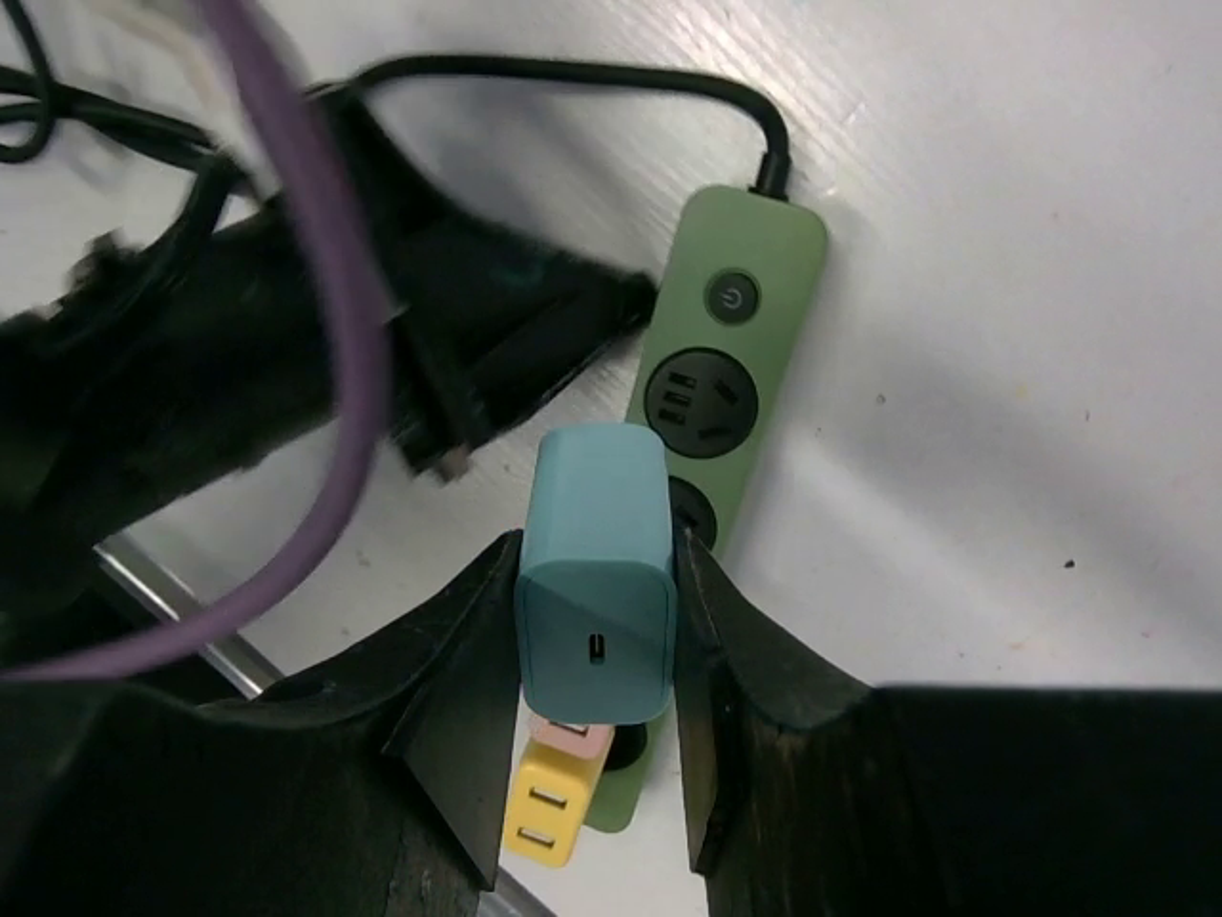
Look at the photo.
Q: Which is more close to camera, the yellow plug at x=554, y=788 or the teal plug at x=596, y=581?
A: the teal plug
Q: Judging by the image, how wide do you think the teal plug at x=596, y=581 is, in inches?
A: about 1 in
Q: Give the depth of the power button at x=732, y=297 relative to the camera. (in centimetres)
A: about 23 cm
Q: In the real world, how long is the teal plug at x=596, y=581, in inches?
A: about 2 in
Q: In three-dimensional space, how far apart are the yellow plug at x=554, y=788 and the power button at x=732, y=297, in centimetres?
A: about 16 cm
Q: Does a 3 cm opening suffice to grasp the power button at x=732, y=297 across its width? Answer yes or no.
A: yes
